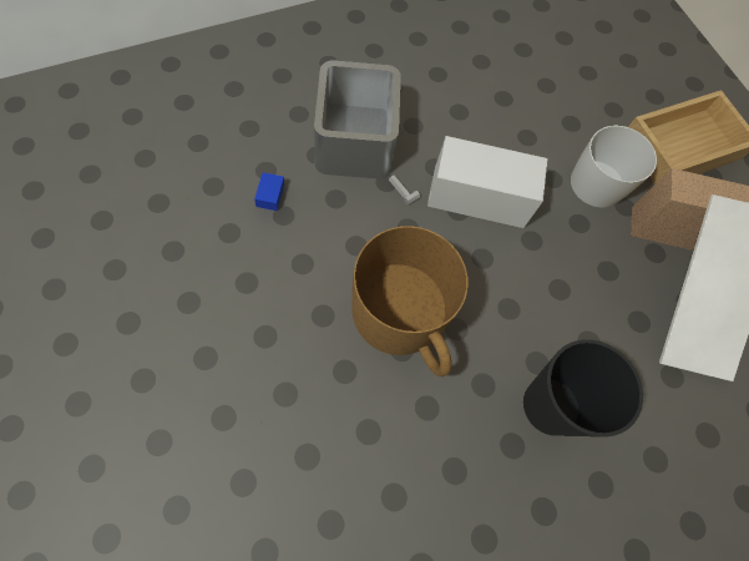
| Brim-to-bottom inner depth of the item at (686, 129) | 2.7 centimeters |
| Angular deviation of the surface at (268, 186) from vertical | 90 degrees |
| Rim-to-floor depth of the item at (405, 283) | 7.9 centimeters |
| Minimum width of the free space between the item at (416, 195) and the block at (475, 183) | 1.0 centimeters |
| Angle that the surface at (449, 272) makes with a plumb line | 2 degrees |
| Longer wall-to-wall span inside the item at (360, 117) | 8.2 centimeters |
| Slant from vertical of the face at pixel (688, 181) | 90 degrees |
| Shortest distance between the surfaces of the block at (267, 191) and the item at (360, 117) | 4.0 centimeters |
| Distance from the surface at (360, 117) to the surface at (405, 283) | 20.8 centimeters |
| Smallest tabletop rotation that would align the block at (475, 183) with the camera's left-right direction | 12 degrees |
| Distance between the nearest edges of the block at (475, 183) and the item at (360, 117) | 4.8 centimeters |
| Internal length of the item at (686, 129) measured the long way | 10.6 centimeters |
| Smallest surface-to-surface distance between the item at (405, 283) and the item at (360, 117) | 10.4 centimeters |
